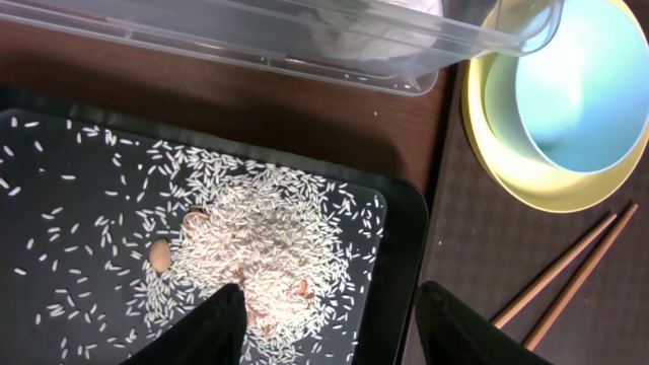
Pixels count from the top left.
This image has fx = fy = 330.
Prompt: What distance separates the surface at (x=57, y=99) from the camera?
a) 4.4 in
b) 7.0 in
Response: b) 7.0 in

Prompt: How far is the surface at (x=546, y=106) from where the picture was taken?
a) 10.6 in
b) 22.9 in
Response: a) 10.6 in

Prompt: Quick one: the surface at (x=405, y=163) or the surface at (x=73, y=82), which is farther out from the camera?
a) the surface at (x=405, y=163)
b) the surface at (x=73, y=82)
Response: a) the surface at (x=405, y=163)

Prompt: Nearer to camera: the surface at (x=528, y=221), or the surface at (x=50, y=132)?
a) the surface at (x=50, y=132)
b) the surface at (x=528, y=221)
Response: a) the surface at (x=50, y=132)

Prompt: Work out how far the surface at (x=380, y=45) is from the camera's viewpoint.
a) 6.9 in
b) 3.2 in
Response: a) 6.9 in

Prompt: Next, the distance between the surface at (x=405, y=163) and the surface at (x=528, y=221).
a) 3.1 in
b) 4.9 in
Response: b) 4.9 in

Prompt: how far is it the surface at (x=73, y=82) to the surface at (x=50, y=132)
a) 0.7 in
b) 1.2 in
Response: b) 1.2 in

